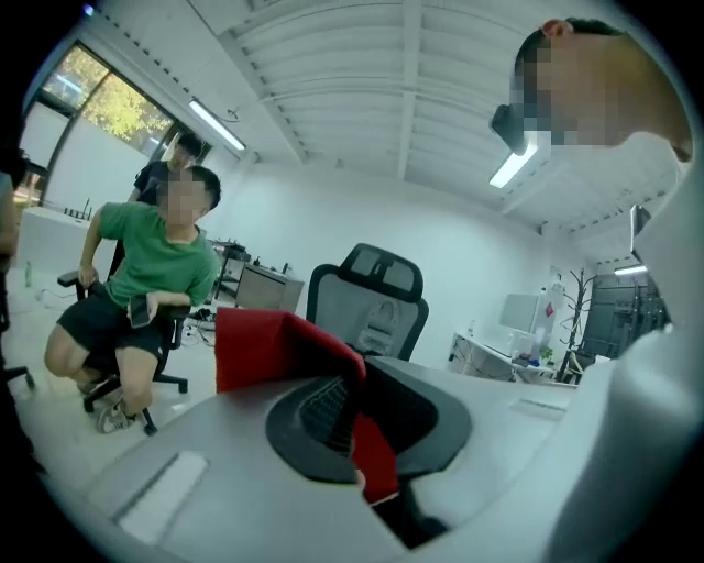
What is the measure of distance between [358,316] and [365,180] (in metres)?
2.356

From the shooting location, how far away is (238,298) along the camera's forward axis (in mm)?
2068

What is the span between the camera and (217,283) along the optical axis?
2.071m

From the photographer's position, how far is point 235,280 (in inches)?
90.73

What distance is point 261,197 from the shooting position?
2.562 m

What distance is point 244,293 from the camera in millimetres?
2054

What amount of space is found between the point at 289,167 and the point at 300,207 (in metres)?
0.936

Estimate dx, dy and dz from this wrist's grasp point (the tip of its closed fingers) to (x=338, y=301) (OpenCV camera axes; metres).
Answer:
(-0.077, 0.036, 0.497)

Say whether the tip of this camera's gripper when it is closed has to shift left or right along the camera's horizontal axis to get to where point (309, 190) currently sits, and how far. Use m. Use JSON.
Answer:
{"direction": "left", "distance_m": 0.767}

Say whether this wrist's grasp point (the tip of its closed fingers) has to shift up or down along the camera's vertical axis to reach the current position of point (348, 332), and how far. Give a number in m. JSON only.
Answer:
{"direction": "down", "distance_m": 0.153}

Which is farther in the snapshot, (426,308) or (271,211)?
(271,211)

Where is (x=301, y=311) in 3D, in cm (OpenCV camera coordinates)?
(-79.3, 49.0, 229.4)

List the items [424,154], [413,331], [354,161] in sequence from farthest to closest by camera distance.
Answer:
[354,161]
[424,154]
[413,331]

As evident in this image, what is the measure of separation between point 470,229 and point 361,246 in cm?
220.8

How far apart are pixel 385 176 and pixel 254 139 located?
94.28 inches

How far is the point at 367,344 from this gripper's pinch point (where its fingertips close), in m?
0.542

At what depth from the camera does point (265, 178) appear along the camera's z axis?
259.1 cm

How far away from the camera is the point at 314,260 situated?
2312 mm

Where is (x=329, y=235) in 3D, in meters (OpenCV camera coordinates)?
(-0.392, -0.605, 2.307)

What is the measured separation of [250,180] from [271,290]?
2404mm

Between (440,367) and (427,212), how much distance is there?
2.164 m

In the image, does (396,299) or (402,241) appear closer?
(396,299)

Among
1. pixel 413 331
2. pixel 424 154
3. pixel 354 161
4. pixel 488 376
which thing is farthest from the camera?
pixel 354 161

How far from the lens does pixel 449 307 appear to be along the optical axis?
1994 mm

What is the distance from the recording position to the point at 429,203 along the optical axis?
2140 mm

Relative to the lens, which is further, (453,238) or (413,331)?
(453,238)

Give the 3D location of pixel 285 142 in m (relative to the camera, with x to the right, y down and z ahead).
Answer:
(-1.065, -2.029, 1.943)
